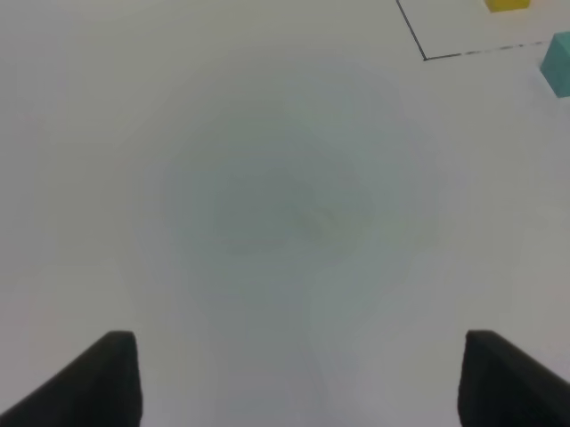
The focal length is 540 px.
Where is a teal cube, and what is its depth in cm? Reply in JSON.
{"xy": [555, 67], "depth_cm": 49.4}
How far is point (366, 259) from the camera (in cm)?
39.3
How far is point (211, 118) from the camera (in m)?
0.472
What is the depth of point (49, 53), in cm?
51.8
